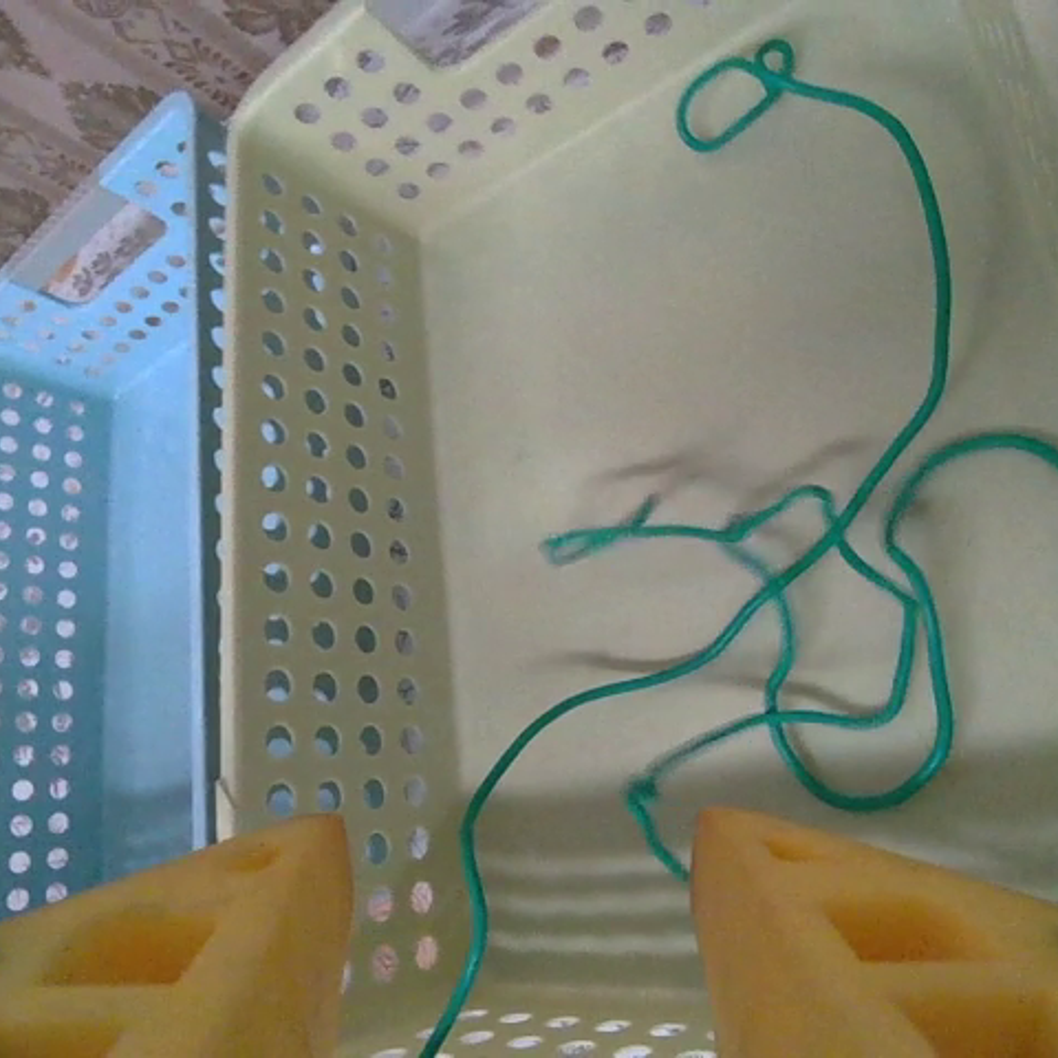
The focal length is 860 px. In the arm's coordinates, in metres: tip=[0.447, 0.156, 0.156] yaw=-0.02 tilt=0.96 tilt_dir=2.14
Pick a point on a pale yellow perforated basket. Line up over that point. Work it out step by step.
Pale yellow perforated basket: at (516, 318)
Where the gripper would land: (885, 823)
Gap right in the image ≈ -0.094 m
Gap up in the image ≈ 0.162 m
Image right, in the arm's axes = (cos(yaw), sin(yaw)) = (cos(-0.02), sin(-0.02)) = (1.000, -0.020)
Image up, in the arm's axes = (-sin(yaw), cos(yaw)) = (0.020, 1.000)
Move = gap right * image right + gap up * image up = -0.094 * (1.000, -0.020) + 0.162 * (0.020, 1.000) = (-0.091, 0.164) m
Goal = tip + move = (0.447, 0.156) + (-0.091, 0.164) = (0.356, 0.320) m
Distance to move = sqrt((-0.091)^2 + 0.164^2) = 0.188 m
Lined up before the move (within 0.02 m)? 0.188 >= 0.02, so no
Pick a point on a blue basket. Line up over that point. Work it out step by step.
Blue basket: at (60, 765)
Where the gripper would land: (885, 823)
Gap right in the image ≈ -0.349 m
Gap up in the image ≈ 0.025 m
Image right, in the arm's axes = (cos(yaw), sin(yaw)) = (cos(-0.02), sin(-0.02)) = (1.000, -0.020)
Image up, in the arm's axes = (-sin(yaw), cos(yaw)) = (0.020, 1.000)
Move = gap right * image right + gap up * image up = -0.349 * (1.000, -0.020) + 0.025 * (0.020, 1.000) = (-0.348, 0.032) m
Goal = tip + move = (0.447, 0.156) + (-0.348, 0.032) = (0.099, 0.188) m
Distance to move = sqrt((-0.348)^2 + 0.032^2) = 0.349 m
Lined up before the move (within 0.02 m)? 0.349 >= 0.02, so no
